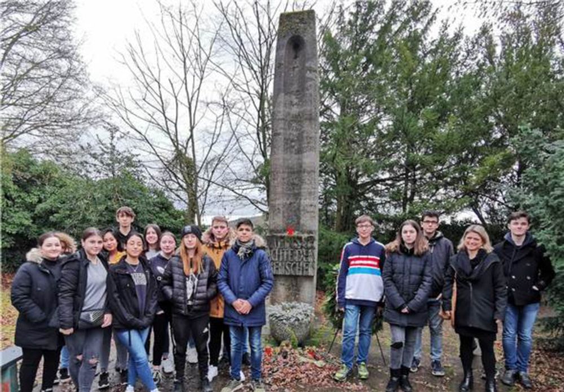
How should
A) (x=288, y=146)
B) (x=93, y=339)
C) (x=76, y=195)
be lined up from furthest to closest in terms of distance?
(x=76, y=195) → (x=288, y=146) → (x=93, y=339)

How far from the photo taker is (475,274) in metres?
4.12

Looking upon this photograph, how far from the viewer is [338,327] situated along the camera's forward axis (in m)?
5.62

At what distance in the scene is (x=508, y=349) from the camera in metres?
4.61

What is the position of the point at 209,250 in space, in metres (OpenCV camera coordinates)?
(-0.86, 0.64, 4.69)

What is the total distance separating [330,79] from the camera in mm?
12977

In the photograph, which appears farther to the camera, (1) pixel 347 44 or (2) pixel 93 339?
(1) pixel 347 44

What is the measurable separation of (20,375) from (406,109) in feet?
36.4

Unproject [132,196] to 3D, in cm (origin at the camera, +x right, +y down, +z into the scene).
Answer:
(-436, 0, 1159)

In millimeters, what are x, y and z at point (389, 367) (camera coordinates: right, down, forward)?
(1359, 2169, 5016)

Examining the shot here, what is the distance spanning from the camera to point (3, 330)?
304 inches

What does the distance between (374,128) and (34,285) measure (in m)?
10.3

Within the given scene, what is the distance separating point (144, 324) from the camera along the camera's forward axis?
13.0 feet

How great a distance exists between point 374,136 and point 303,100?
19.8 feet

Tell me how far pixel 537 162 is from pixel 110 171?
35.6 ft

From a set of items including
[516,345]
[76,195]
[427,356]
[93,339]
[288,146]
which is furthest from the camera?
[76,195]

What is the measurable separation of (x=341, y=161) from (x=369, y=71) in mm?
3693

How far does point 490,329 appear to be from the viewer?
13.3ft

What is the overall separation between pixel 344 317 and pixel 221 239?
5.79 feet

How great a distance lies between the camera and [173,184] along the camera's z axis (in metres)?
14.9

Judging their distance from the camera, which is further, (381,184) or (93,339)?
(381,184)

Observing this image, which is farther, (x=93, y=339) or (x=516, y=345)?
(x=516, y=345)

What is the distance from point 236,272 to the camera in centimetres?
429
